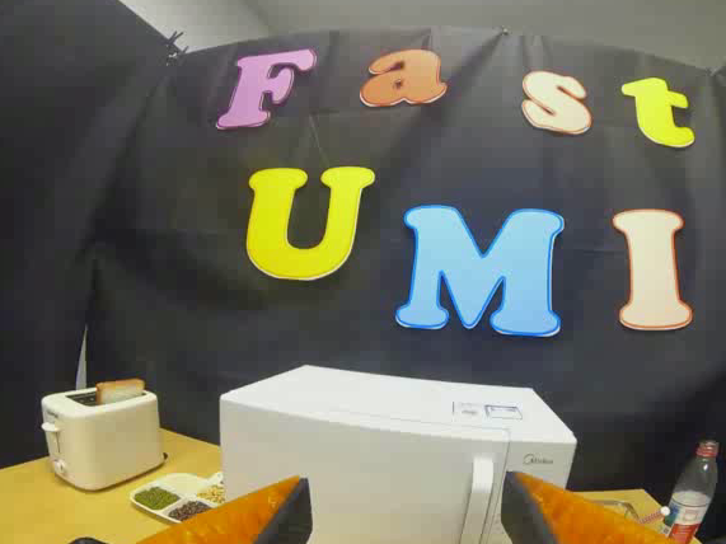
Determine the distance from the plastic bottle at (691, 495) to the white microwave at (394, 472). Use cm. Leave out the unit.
38.1

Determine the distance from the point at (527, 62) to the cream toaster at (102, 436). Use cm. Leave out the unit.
135.3

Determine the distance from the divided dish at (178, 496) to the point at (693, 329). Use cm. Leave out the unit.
101.9

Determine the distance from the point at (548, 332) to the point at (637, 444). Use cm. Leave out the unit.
33.4

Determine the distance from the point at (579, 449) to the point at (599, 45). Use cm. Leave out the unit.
125.9

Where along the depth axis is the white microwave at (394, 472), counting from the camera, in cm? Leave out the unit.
37.6

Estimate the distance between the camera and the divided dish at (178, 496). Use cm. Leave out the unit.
51.5

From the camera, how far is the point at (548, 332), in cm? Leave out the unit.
76.5

